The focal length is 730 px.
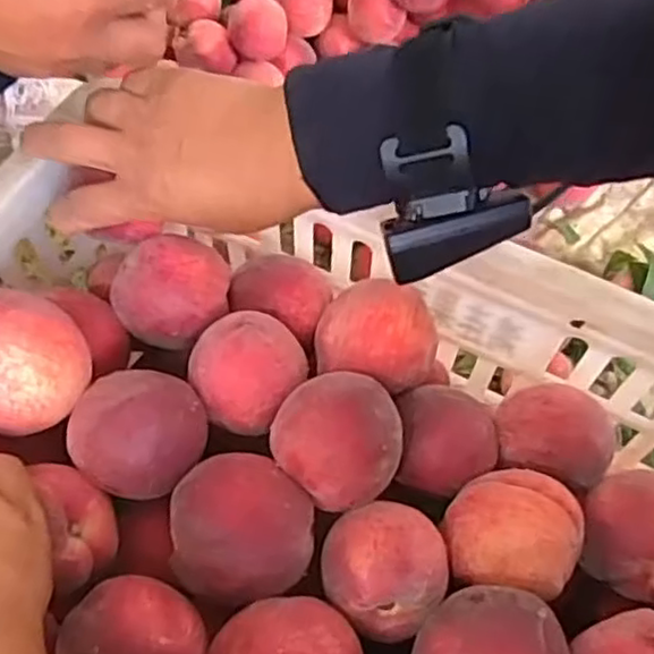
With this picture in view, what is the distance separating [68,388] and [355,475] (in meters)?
0.148

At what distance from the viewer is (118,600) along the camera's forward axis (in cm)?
32.3

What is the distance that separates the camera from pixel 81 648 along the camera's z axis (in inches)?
12.20

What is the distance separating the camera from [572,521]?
35.6cm

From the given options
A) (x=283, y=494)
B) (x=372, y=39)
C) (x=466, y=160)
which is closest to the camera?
(x=466, y=160)

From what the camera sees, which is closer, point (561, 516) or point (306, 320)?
point (561, 516)

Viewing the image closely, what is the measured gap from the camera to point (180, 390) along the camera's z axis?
1.241 ft

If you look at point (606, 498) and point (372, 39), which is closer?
point (606, 498)

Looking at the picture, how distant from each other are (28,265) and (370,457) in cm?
23.7

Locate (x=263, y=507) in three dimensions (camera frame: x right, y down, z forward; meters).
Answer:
(-0.030, 0.086, 0.342)

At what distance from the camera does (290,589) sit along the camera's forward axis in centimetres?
35.5

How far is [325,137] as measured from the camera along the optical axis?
32.6cm

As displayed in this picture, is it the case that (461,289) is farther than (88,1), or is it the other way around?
(461,289)

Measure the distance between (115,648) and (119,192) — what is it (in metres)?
0.219

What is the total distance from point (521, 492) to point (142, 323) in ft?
0.742

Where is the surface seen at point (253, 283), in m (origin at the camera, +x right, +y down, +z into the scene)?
(-0.044, -0.024, 0.438)

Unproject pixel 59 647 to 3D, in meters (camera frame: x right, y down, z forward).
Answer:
(-0.121, 0.145, 0.319)

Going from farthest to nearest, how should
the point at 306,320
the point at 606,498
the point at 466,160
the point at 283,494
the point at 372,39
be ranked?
1. the point at 372,39
2. the point at 306,320
3. the point at 606,498
4. the point at 283,494
5. the point at 466,160

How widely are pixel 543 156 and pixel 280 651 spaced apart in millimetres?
238

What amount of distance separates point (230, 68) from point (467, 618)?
2.218ft

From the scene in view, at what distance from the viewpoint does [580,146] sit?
30.2 centimetres

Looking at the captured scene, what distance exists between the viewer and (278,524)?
0.343 m

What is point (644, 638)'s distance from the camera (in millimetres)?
313
